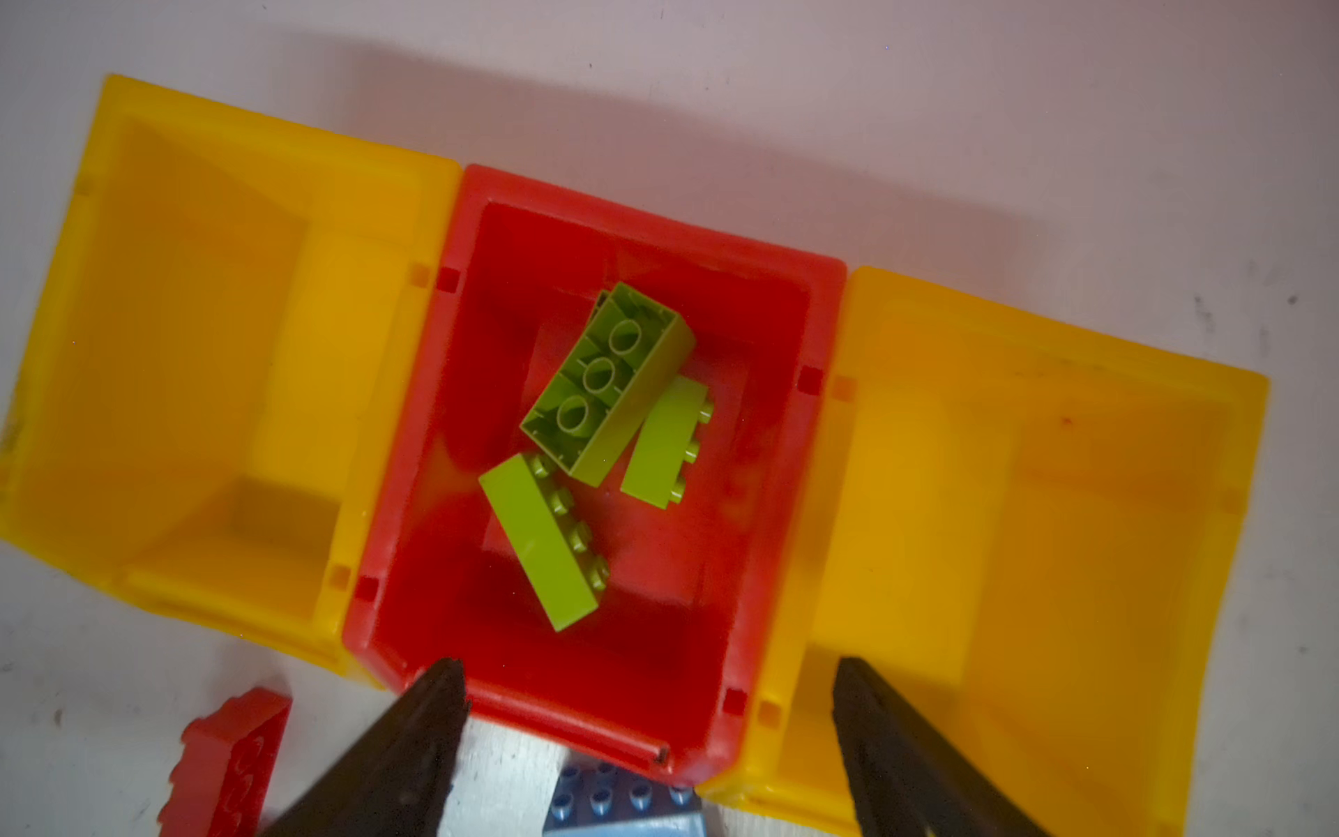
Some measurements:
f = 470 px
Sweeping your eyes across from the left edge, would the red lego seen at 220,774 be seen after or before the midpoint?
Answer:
Before.
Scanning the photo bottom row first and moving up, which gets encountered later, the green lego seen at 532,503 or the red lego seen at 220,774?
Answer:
The green lego.
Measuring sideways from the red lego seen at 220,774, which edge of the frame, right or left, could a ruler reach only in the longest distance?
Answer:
Right.
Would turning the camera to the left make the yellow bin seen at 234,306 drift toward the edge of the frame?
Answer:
No.
